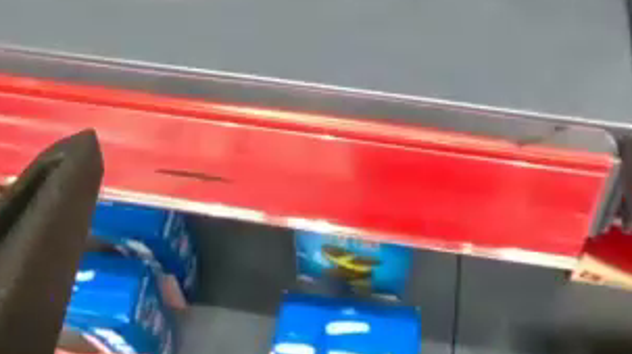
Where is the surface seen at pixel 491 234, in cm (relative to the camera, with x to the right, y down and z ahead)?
(5.7, 1.9, 22.1)

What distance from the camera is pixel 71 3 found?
0.240 m

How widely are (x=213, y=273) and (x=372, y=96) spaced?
1.509 ft

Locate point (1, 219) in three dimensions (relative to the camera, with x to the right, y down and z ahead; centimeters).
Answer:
(-4.4, 0.6, 9.6)

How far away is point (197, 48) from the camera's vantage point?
22.7 cm

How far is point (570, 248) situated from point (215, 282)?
46.3 cm

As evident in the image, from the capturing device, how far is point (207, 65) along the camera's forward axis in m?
0.223

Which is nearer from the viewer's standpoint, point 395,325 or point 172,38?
point 172,38

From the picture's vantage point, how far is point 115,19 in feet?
0.771

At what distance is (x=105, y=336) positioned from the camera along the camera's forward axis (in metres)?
0.519

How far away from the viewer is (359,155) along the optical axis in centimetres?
21.3

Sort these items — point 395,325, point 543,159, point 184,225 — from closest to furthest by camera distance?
point 543,159 → point 395,325 → point 184,225

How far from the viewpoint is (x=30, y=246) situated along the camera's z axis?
0.307 ft

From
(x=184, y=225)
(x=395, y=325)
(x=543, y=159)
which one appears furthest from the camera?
(x=184, y=225)

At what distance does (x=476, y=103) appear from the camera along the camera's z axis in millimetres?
211

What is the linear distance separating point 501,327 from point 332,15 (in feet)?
1.508

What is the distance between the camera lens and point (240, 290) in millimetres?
634

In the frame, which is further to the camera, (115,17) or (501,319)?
(501,319)

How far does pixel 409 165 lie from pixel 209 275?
1.508 ft

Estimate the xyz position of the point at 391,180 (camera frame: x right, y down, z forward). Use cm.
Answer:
(2.4, 0.1, 21.7)

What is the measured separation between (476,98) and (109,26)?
0.126 m

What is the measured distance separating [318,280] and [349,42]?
416 mm
